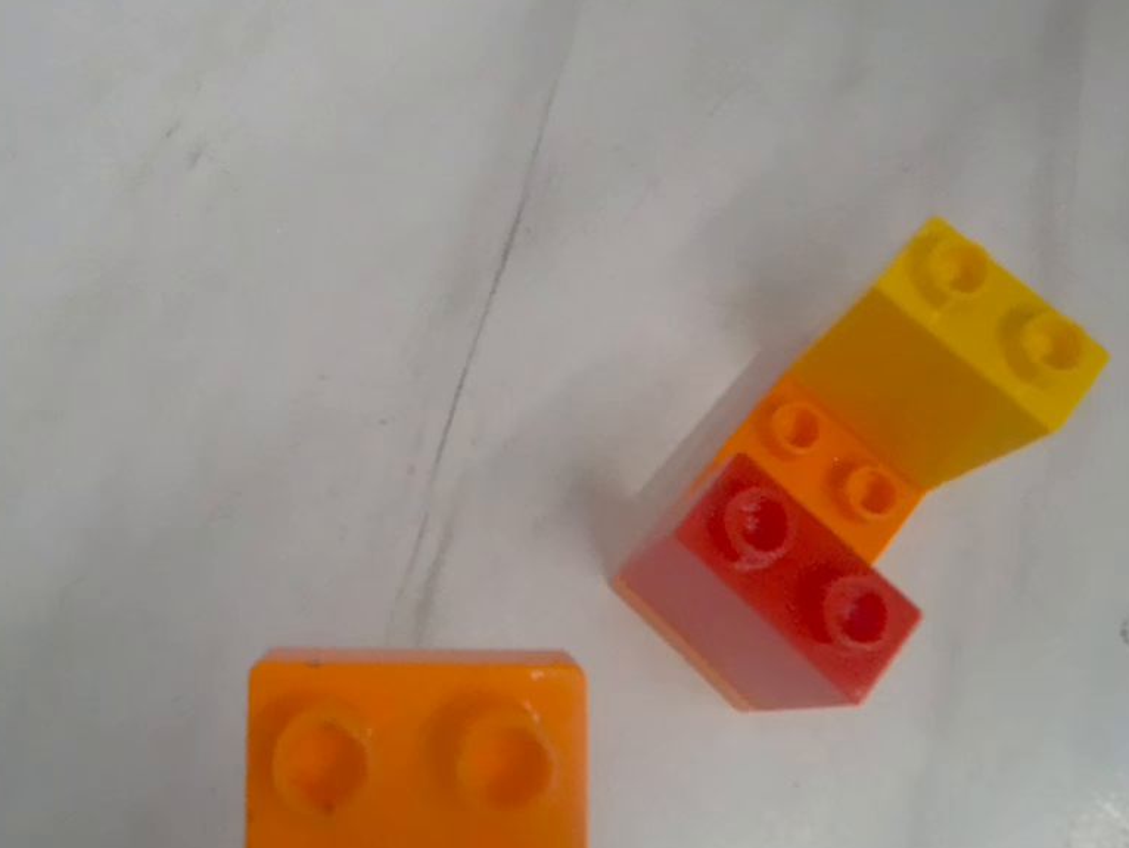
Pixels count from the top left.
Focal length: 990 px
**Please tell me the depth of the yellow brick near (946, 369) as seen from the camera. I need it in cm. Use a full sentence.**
The range from the camera to the yellow brick near (946, 369) is 14.5 cm.

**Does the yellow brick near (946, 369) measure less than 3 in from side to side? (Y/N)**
Y.

